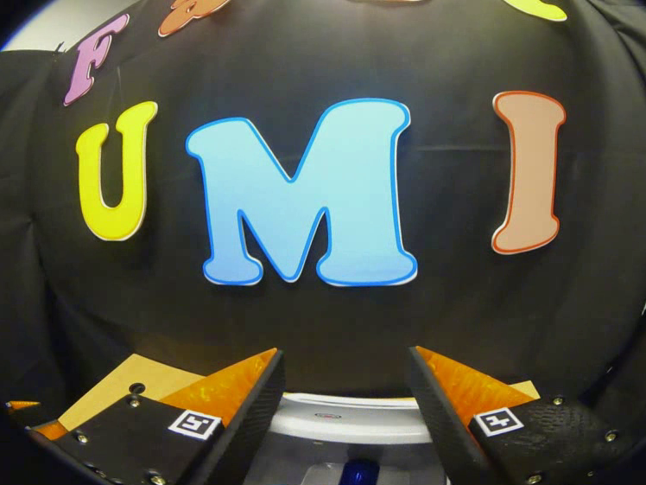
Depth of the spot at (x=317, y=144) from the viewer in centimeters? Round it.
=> 35 cm.
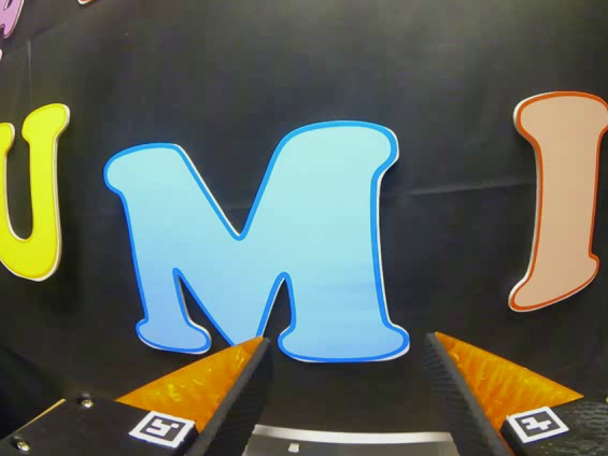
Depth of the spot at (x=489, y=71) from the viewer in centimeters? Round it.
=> 29 cm.
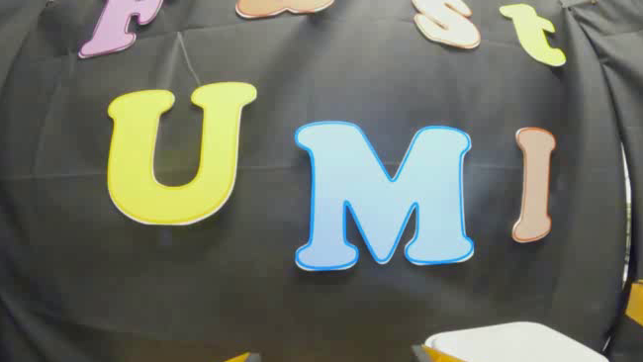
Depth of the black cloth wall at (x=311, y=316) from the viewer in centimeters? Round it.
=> 50 cm.
